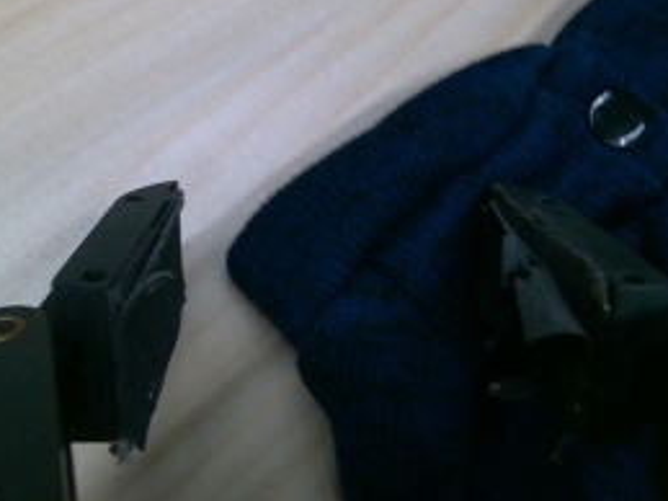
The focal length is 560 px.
- sensor-to-knit distance: 9 centimeters.
- the small dark button grasp width: 1 centimeter.
- the small dark button near (622, 120) to the knit near (408, 262) straight line: 5 centimeters.
